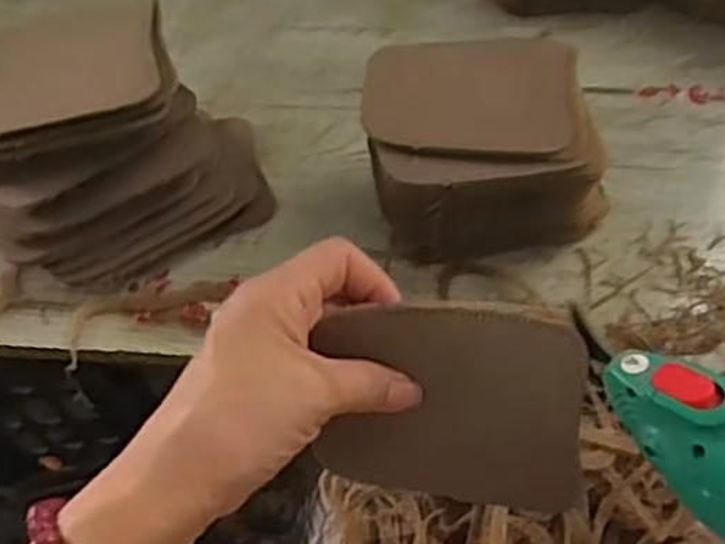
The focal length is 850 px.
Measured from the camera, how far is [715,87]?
0.584 m

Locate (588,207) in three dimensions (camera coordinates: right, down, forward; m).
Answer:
(0.137, -0.039, 0.504)

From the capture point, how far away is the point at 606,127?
570 millimetres

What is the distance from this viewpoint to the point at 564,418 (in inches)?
12.96

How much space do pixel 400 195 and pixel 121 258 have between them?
0.169m

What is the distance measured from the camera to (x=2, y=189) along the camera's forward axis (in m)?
0.470

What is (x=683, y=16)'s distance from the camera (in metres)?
0.620

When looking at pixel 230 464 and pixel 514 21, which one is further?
pixel 514 21

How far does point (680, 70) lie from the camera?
0.597 metres

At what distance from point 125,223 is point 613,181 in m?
0.304

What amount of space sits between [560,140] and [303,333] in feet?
0.685

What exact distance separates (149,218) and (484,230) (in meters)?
0.197

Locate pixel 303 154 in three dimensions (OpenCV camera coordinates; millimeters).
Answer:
(-38, -78, 577)

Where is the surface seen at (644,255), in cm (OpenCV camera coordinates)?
(17.5, -1.1, 51.2)

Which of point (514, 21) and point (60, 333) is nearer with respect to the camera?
point (60, 333)

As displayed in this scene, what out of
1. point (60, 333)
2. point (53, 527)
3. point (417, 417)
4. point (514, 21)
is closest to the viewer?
point (53, 527)

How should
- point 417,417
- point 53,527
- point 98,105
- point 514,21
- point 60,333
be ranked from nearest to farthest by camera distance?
point 53,527, point 417,417, point 98,105, point 60,333, point 514,21

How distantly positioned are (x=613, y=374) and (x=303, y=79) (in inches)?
15.25

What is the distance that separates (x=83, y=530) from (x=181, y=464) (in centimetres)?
3.7

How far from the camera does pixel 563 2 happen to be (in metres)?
0.620

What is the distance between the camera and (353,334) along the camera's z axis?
34.3cm

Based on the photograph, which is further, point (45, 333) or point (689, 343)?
point (45, 333)

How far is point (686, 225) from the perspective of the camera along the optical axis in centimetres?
52.2
